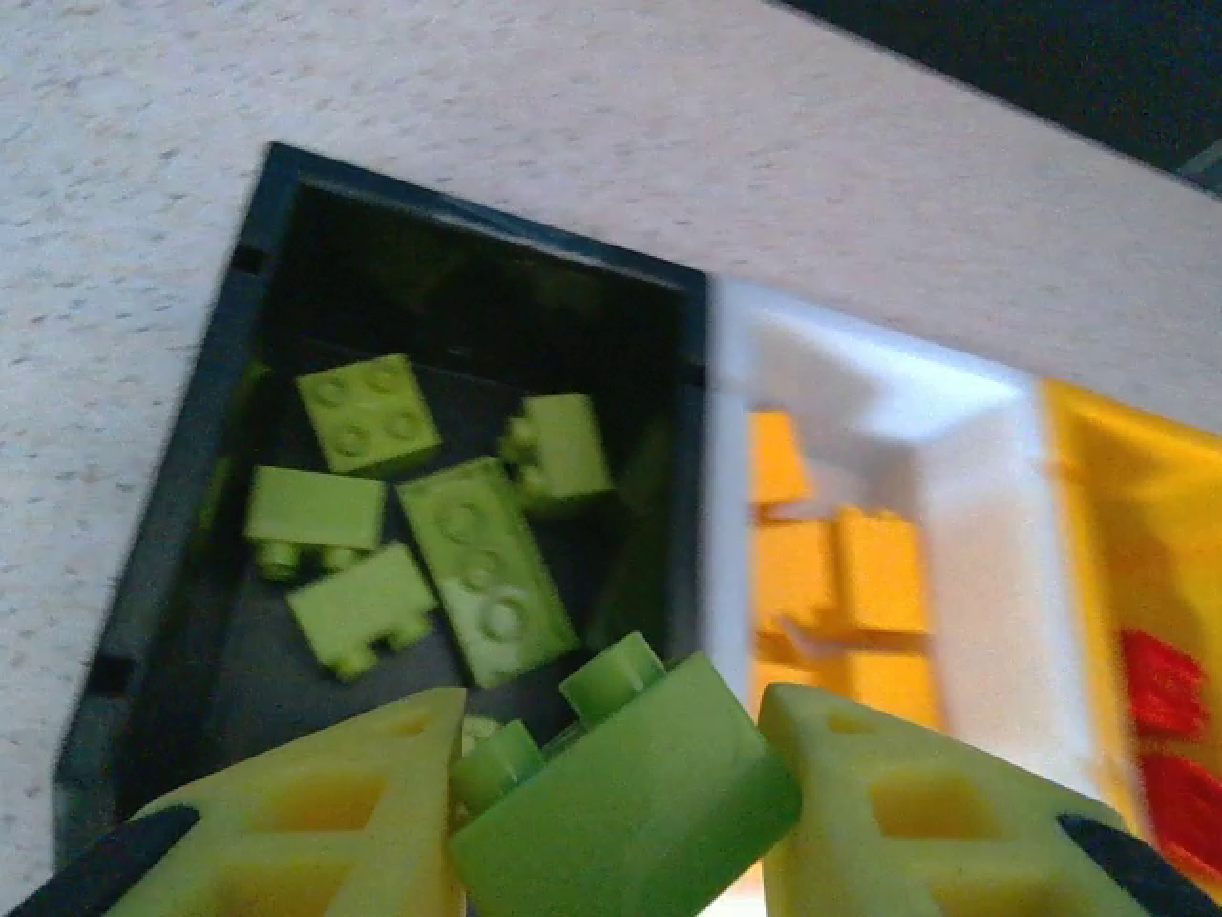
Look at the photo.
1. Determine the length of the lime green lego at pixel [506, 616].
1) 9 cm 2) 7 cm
2
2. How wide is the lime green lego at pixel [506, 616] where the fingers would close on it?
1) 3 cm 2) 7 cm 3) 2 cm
1
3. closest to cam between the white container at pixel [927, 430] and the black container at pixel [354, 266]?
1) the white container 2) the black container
2
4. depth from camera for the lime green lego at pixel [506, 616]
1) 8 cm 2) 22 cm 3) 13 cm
2
